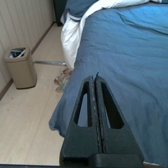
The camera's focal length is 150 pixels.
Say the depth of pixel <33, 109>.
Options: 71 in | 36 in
36 in
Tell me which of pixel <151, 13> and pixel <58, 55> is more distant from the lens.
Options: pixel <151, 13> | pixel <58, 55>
pixel <58, 55>
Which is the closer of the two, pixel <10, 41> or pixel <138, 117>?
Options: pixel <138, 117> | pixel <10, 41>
pixel <138, 117>
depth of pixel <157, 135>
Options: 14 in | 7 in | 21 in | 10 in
14 in
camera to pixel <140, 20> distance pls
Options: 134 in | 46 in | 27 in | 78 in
27 in
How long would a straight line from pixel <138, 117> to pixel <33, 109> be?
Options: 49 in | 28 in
28 in
